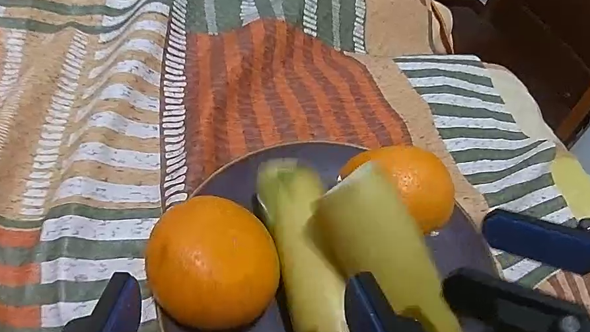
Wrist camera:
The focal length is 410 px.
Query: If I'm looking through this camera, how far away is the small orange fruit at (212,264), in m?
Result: Roughly 0.164 m from the viewpoint.
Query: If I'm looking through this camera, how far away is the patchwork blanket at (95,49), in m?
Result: Roughly 0.320 m from the viewpoint.
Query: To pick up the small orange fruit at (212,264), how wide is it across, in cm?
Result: About 5.9 cm, judging by the image.
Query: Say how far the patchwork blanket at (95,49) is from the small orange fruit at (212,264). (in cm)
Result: Looks like 24.2 cm.
